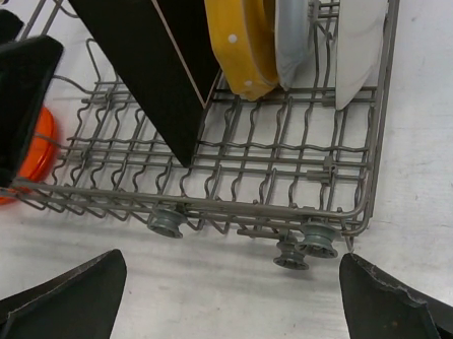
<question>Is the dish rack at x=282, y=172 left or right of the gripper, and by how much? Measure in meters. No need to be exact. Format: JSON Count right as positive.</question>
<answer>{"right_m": 0.04}</answer>
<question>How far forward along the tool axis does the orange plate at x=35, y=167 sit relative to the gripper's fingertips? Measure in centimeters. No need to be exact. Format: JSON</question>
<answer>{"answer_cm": 26}</answer>
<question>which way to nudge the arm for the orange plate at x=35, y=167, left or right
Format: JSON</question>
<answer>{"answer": "left"}</answer>
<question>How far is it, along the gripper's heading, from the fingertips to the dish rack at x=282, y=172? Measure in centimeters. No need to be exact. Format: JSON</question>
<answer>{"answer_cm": 20}</answer>
